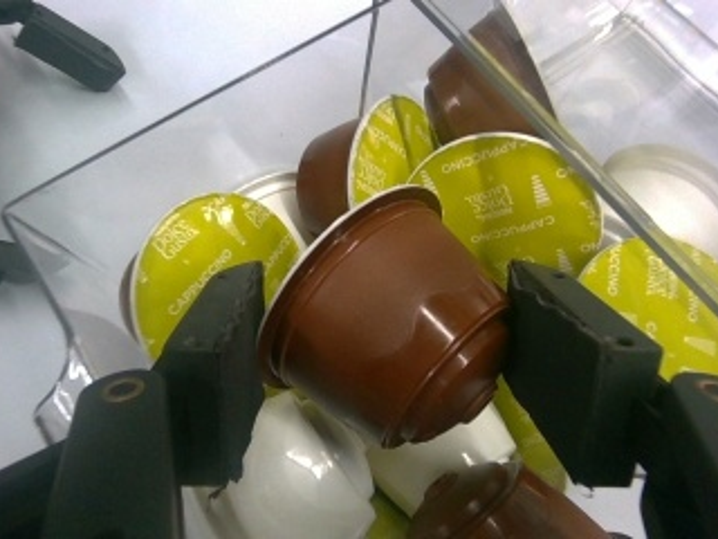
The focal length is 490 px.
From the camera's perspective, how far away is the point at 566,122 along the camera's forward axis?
24.4 cm

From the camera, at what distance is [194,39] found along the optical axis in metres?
0.246

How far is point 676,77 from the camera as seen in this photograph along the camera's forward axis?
0.861 feet

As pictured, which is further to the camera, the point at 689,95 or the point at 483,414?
the point at 689,95

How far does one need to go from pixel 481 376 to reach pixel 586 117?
0.208 m

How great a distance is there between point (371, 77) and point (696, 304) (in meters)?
0.111

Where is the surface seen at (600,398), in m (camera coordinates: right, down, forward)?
(0.035, 0.019, 0.071)

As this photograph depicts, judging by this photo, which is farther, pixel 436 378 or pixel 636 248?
pixel 636 248

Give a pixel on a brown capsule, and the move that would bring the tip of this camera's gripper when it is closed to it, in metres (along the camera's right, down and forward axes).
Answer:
[384, 326], offset (-0.001, 0.003, -0.031)

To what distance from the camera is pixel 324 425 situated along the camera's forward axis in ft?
0.370

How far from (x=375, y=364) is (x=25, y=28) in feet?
0.704

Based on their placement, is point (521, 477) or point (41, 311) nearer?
point (521, 477)

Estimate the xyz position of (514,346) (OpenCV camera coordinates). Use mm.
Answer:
(29, 14, 91)

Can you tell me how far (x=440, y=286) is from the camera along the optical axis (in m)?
0.085

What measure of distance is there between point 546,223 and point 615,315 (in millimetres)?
54

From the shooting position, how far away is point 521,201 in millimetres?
126

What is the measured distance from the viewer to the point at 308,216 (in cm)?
14.6

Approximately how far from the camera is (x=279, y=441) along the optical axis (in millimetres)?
107
